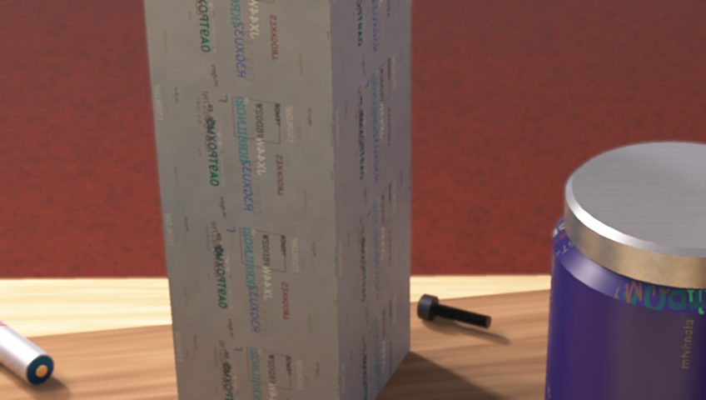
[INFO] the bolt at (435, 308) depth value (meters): 0.65
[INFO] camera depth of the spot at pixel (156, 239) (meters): 2.51
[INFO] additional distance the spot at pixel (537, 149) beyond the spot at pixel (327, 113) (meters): 2.27
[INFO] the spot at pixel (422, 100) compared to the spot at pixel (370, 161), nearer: spot at pixel (370, 161)
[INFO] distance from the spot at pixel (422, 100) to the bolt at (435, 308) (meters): 2.35
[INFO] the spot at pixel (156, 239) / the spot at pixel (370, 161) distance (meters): 1.98
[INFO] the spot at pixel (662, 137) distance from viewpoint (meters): 2.82
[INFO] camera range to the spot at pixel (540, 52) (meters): 3.20
